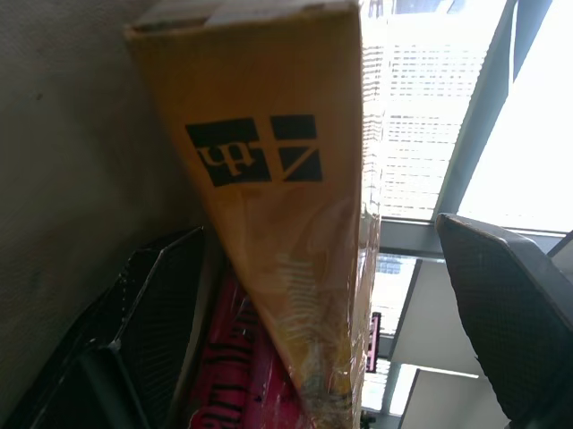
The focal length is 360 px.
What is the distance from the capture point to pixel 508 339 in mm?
71

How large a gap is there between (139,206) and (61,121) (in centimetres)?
2.6

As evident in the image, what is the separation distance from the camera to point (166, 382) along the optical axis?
7.4 centimetres

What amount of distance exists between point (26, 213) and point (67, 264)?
0.043 feet

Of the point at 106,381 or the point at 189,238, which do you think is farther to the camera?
the point at 189,238

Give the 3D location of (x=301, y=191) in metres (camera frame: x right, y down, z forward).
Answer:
(0.003, -0.004, 0.063)

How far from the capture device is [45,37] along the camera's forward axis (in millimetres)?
64

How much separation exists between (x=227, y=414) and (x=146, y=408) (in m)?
0.047

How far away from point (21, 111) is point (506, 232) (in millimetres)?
100

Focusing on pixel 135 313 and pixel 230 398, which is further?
pixel 230 398

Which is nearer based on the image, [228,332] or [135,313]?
[135,313]

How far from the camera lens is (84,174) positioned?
73mm

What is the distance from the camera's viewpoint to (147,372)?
0.067 metres

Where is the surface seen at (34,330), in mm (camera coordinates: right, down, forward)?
(-48, 22, 67)

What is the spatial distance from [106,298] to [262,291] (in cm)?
3.1

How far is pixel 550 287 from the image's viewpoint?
0.205ft

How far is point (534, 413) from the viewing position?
6.4cm

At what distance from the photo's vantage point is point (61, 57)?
0.067 metres

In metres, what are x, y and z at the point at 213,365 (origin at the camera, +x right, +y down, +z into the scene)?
(-0.024, 0.049, 0.116)

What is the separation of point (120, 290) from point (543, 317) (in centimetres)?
7.7

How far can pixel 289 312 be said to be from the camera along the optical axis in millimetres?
84
